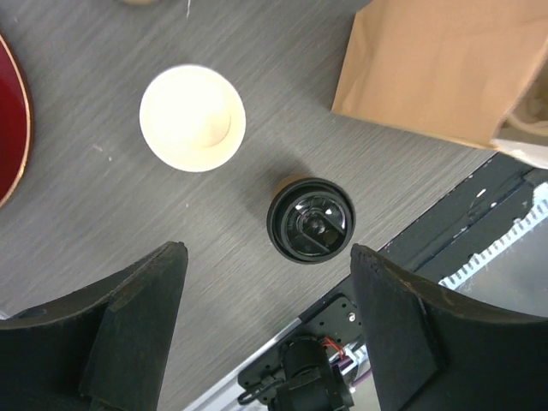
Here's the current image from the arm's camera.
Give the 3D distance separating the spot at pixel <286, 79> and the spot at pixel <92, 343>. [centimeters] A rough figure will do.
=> 36
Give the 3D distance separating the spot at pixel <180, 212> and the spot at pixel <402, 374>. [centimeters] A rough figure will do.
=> 36
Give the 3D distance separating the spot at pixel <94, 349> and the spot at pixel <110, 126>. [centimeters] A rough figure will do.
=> 36
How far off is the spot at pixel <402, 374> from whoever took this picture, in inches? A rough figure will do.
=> 4
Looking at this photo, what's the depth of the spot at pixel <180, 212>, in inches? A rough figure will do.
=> 16
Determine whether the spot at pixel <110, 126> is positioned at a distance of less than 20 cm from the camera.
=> Nope
